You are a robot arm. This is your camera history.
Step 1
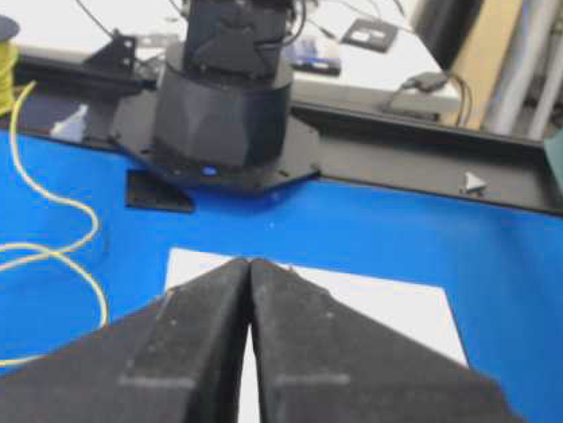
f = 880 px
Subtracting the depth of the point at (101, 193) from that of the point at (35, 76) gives 19.2 cm.
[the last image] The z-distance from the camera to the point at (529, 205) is 90.4 cm.
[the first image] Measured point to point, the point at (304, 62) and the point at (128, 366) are 112.8 cm apart.
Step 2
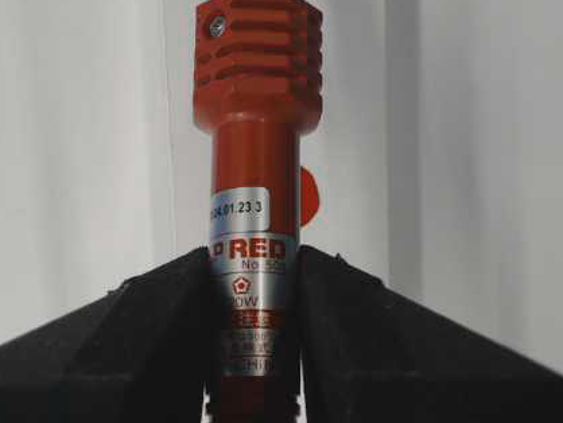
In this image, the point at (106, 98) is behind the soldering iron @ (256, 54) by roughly 9.0 cm.
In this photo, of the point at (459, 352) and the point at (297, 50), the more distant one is the point at (297, 50).
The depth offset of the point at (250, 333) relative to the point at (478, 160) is -11.3 cm.
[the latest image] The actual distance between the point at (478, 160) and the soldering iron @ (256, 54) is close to 12.2 cm.
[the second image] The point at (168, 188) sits 24.7 cm from the camera.
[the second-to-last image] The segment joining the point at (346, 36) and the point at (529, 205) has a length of 52.7 cm.
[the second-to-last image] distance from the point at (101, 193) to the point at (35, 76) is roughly 25.8 cm
